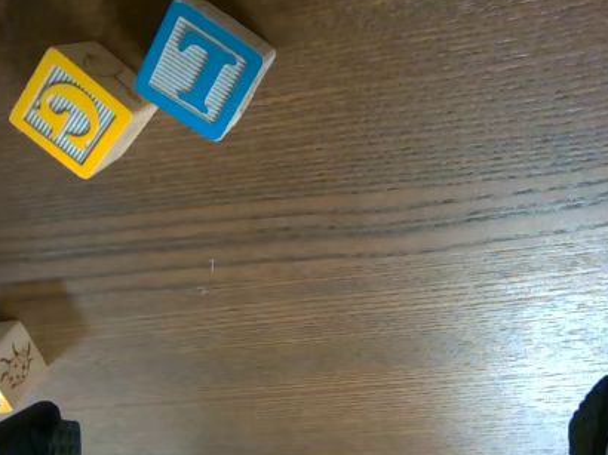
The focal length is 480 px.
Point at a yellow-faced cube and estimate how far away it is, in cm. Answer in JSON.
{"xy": [82, 111], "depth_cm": 15.2}
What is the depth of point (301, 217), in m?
0.20
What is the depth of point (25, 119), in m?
0.15
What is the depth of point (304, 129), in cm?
18.1
